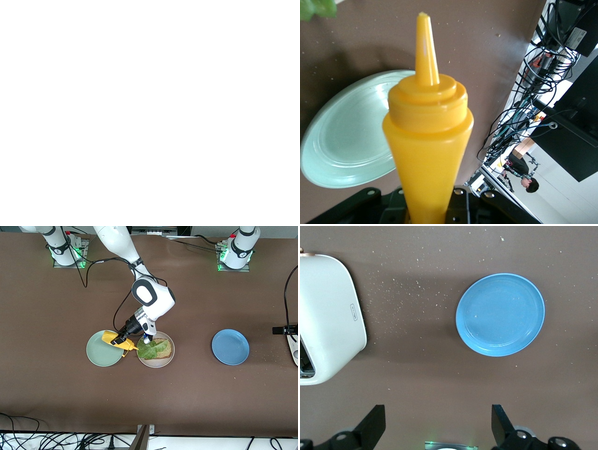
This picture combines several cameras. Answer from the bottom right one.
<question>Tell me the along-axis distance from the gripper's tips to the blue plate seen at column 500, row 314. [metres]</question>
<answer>Approx. 0.268 metres.</answer>
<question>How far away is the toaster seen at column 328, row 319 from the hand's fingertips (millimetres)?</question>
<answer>approx 279 millimetres</answer>
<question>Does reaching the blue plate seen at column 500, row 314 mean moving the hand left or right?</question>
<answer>Right, that's it.</answer>
